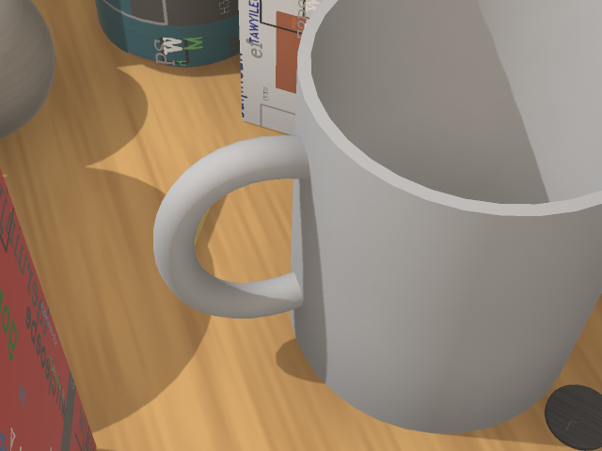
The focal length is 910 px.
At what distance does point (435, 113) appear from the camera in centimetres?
27.0

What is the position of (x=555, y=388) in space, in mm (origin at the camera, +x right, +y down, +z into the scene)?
(73, 47, 261)

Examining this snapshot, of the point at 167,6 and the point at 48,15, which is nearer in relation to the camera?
the point at 167,6

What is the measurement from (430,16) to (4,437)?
0.151m

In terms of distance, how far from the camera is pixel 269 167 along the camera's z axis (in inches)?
7.94

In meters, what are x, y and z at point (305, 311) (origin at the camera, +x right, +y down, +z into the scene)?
(0.001, 0.023, 0.248)

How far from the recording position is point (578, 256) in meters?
0.193

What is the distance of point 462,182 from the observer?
0.958 ft

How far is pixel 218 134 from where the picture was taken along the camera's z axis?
32.0 centimetres

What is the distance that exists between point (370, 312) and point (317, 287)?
0.064 feet

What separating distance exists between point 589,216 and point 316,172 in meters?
0.058

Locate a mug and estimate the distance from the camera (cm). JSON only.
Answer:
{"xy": [403, 252], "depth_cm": 19.4}

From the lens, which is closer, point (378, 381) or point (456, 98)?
point (378, 381)

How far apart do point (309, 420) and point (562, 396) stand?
7.2cm

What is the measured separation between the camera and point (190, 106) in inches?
12.91

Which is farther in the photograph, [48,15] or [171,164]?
[48,15]

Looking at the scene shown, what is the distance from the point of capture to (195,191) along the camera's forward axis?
0.203m

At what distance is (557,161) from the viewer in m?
0.261
